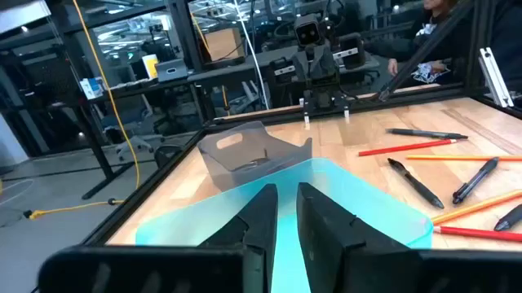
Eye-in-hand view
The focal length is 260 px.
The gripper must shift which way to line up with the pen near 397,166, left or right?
Right.
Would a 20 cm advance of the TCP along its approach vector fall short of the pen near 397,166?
Yes.
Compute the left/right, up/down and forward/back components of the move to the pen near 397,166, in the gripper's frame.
Right 20.6 cm, then down 11.6 cm, then forward 29.5 cm.
